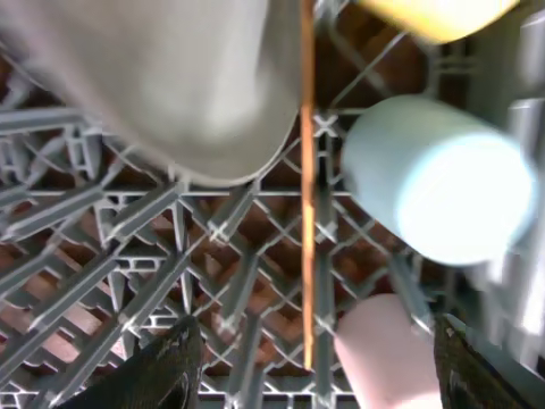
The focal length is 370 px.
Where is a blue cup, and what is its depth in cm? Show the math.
Location: (439, 170)
Edge pixels: (398, 236), (479, 119)
Size in pixels = sqrt((479 - 398)**2 + (236 - 119)**2) = 142 px
Real size ~ 5.7 cm
Distance from the camera = focal length * real size / size in pixels = 370 * 5.7 / 142 = 14.9 cm
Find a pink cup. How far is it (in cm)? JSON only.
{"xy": [383, 352], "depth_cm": 22.8}
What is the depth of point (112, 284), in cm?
27.7
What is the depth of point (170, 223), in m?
0.271
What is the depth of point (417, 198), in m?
0.143
